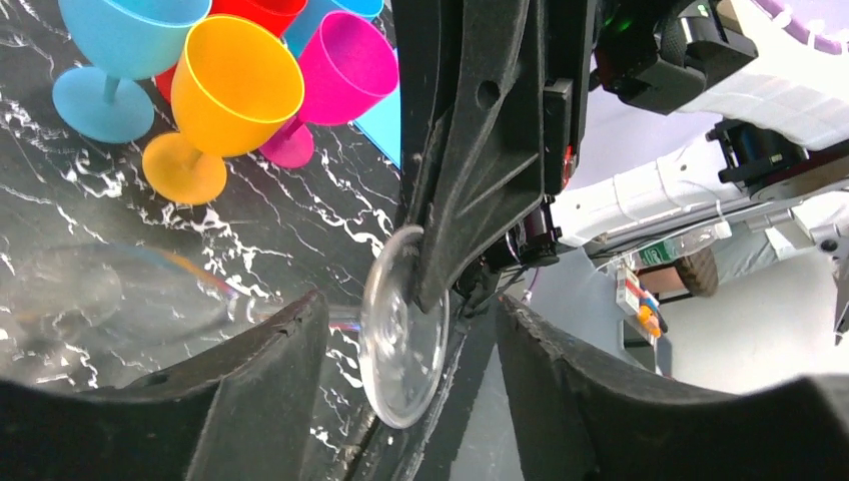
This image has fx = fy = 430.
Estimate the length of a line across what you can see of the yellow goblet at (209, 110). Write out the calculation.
Real size ≈ 7.1 cm
Endpoints: (171, 96), (272, 134)
Apparent size = √((272 − 171)² + (134 − 96)²) = 108 px
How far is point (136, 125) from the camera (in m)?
0.396
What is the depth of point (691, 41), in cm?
22.1
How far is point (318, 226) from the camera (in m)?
0.496
